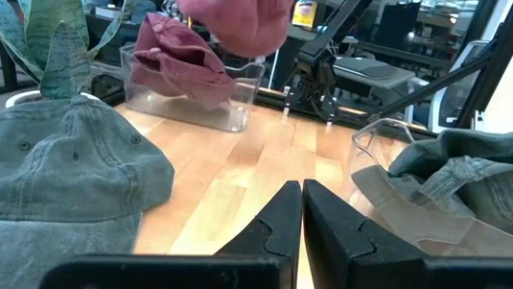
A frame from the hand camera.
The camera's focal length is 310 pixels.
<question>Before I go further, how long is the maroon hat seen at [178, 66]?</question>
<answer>Around 193 mm</answer>
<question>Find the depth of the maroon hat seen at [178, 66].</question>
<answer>Around 515 mm</answer>
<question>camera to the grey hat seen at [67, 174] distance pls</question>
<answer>Around 273 mm</answer>
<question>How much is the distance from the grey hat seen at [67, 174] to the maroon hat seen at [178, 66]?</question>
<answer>Around 288 mm</answer>
